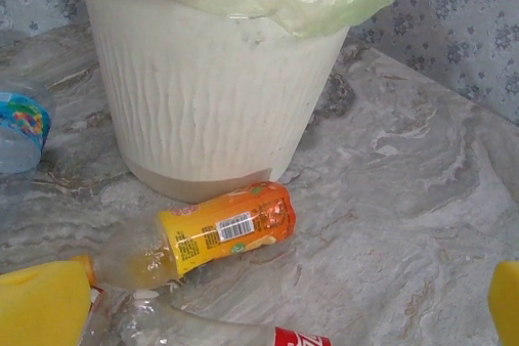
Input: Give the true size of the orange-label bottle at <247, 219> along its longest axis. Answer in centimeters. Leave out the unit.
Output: 11.8
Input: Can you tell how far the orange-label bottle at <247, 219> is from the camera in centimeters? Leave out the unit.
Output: 37.2
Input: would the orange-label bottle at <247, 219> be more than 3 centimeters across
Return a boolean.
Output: true
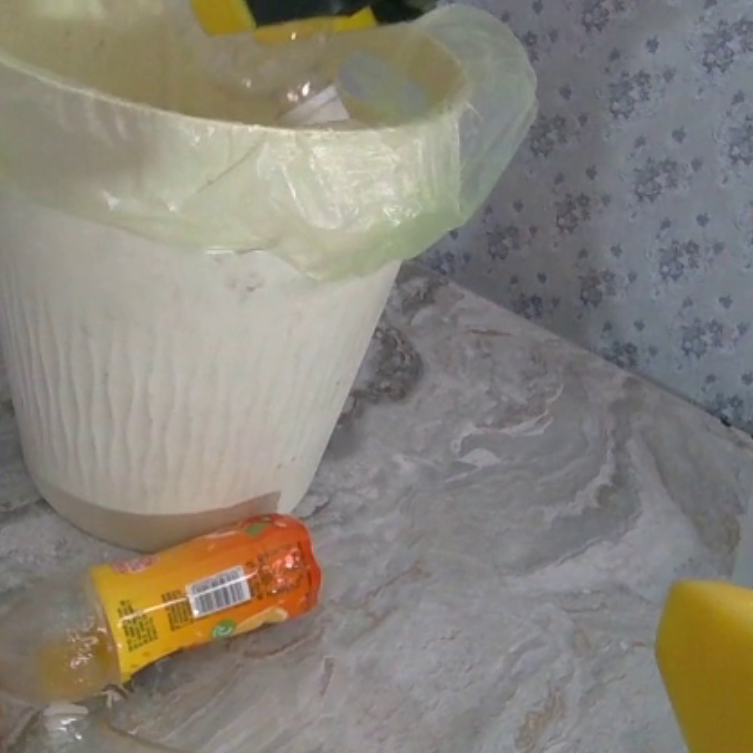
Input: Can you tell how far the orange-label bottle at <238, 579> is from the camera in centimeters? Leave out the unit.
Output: 38.8
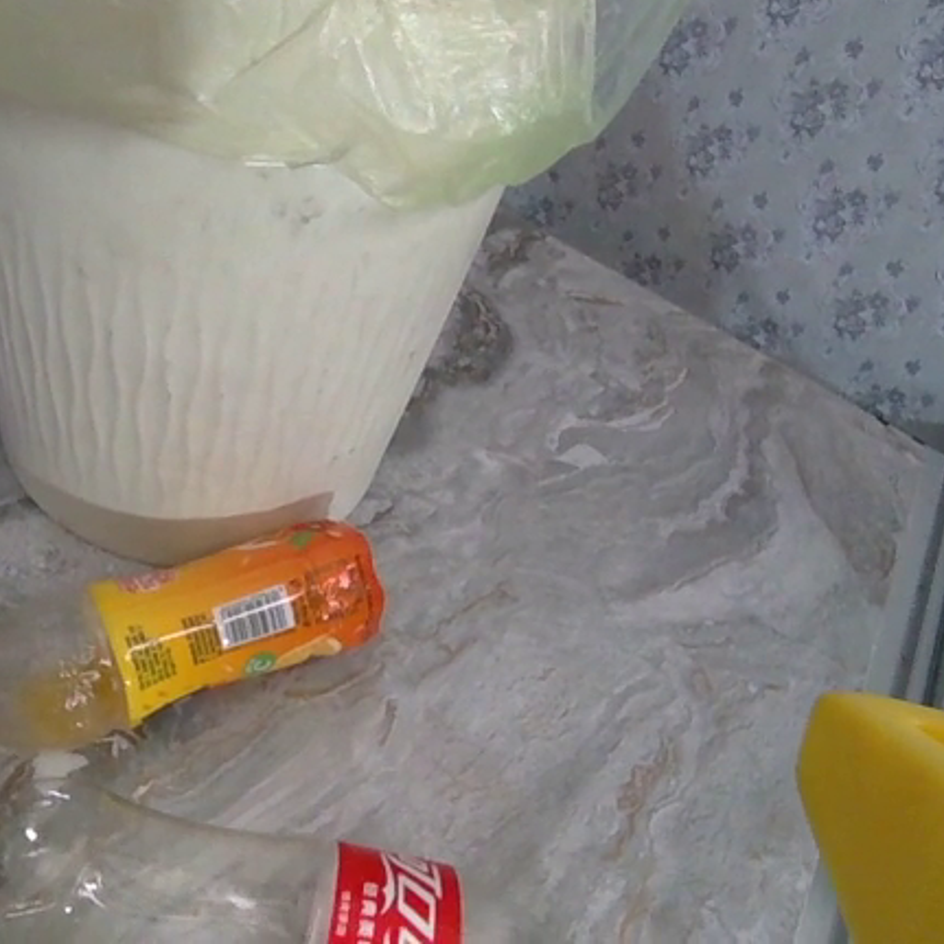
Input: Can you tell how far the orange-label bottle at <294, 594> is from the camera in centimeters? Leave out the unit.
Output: 37.3
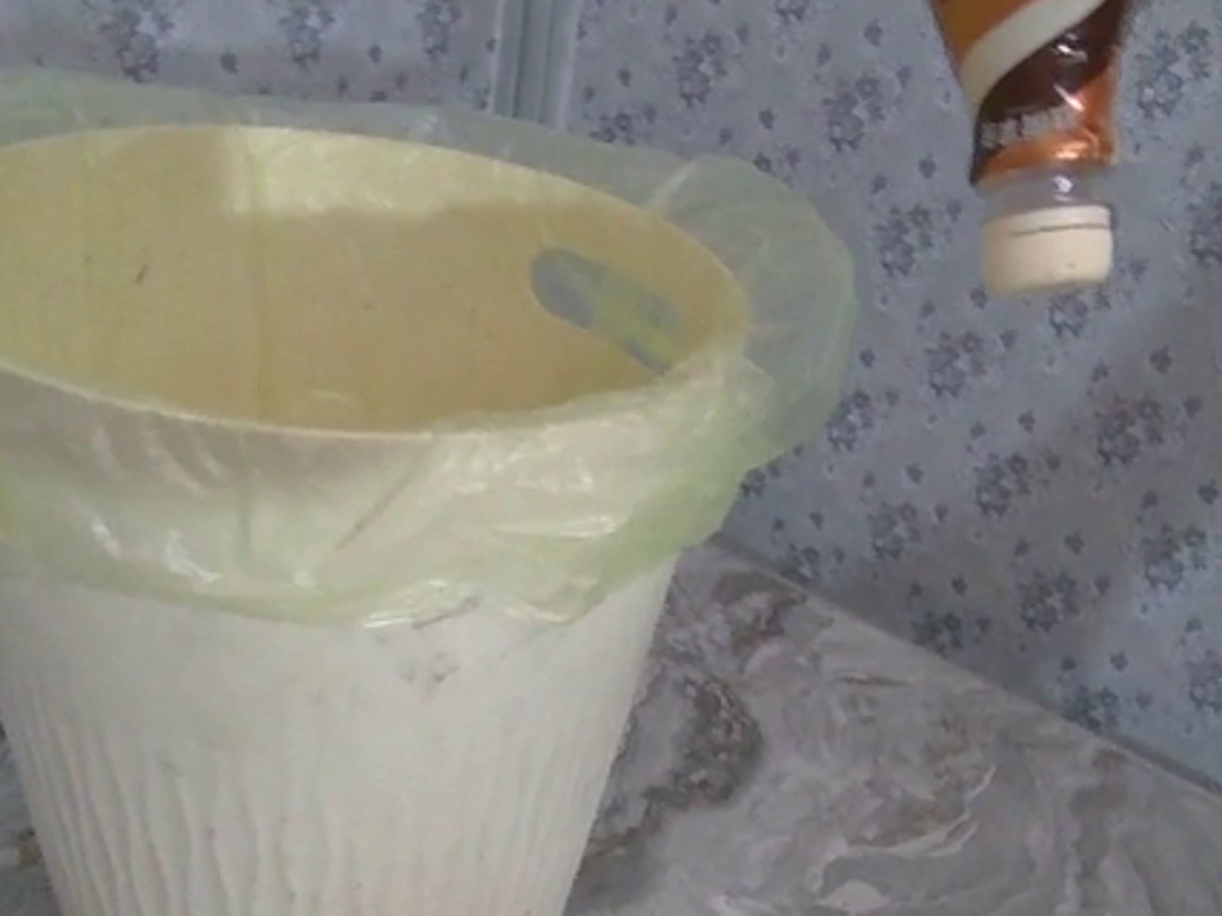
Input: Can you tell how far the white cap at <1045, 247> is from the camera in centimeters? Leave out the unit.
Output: 28.4
